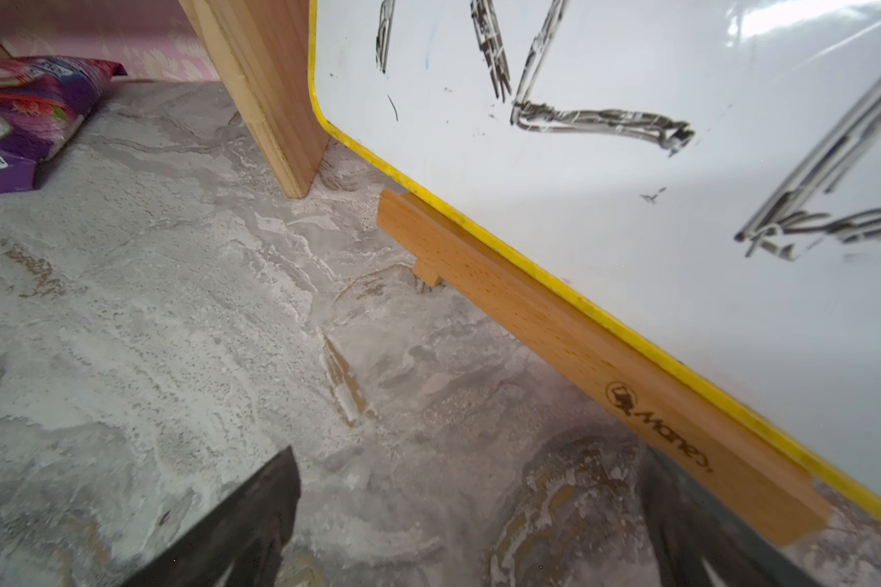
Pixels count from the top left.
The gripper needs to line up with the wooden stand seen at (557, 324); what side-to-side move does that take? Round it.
About 0.03 m right, I think.

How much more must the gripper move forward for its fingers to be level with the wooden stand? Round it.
0.04 m ahead.

